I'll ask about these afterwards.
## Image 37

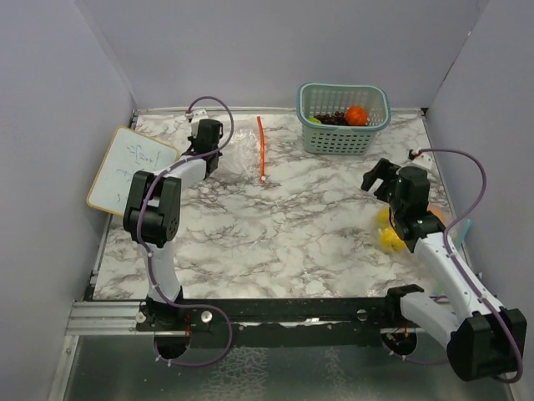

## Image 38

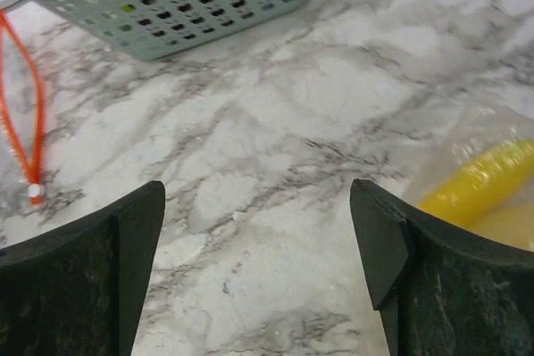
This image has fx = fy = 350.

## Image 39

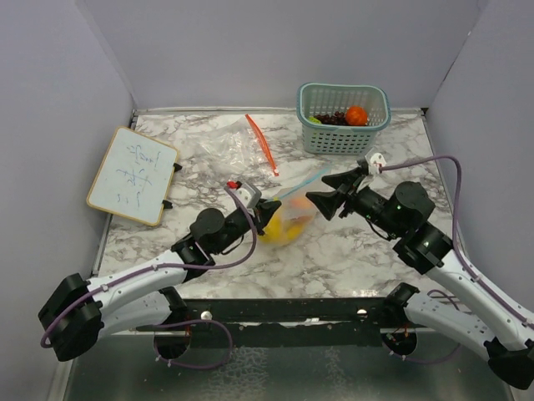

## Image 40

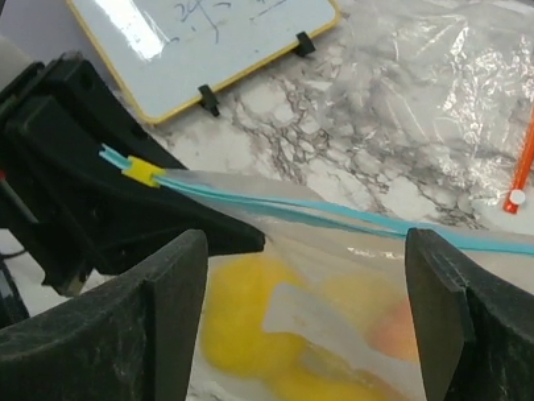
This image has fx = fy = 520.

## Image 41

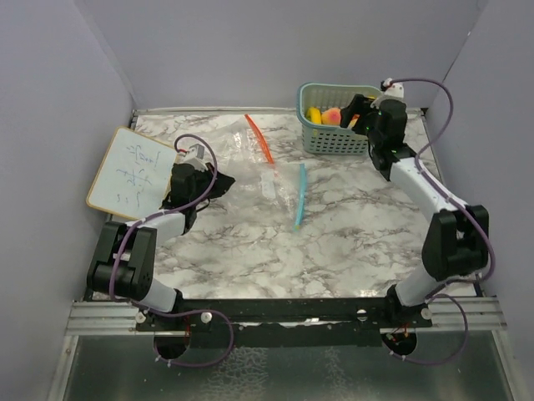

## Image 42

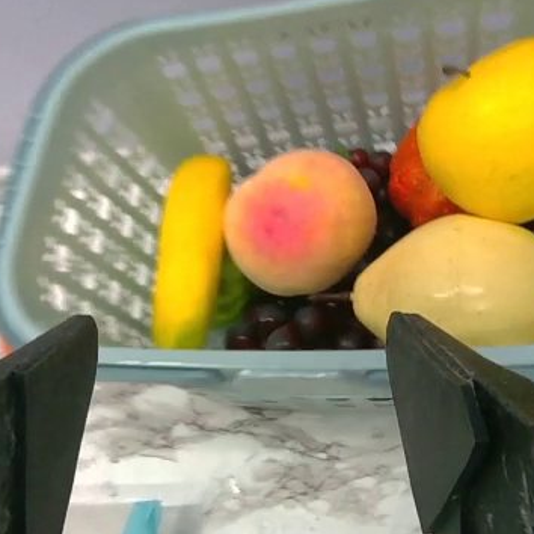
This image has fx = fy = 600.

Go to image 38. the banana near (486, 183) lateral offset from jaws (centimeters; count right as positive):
+14.7
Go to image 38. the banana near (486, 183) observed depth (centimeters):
22.8
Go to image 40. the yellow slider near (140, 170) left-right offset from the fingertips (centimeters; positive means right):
-7.8
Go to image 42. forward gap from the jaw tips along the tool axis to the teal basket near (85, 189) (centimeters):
15.6
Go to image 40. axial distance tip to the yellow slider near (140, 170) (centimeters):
7.0
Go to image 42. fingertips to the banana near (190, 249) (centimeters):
17.9
